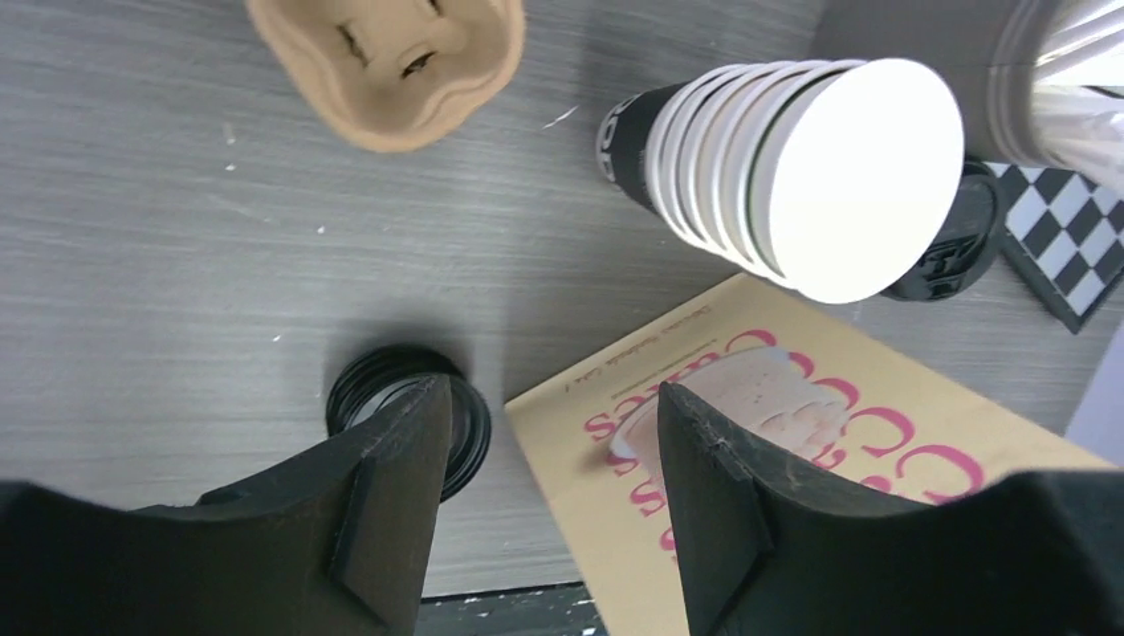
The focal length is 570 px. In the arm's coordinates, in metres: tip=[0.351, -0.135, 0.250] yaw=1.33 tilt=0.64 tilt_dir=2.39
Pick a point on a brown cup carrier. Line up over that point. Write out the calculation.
Brown cup carrier: at (395, 65)
Spot straight below the gripper: (430, 239)
Offset right in the image ≈ -0.015 m
Offset up in the image ≈ 0.095 m
Image right, in the arm's axes = (cos(yaw), sin(yaw)) = (cos(1.33), sin(1.33)) = (0.238, 0.971)
Image up, in the arm's axes = (-sin(yaw), cos(yaw)) = (-0.971, 0.238)
Move = offset right × image right + offset up × image up = -0.015 × (0.238, 0.971) + 0.095 × (-0.971, 0.238) = (-0.096, 0.008) m
Target = tip + move = (0.351, -0.135) + (-0.096, 0.008) = (0.255, -0.127) m
Distance to move = √((-0.096)² + 0.008²) = 0.096 m
Already lined up (within 0.02 m)? 0.096 ≥ 0.02, so no
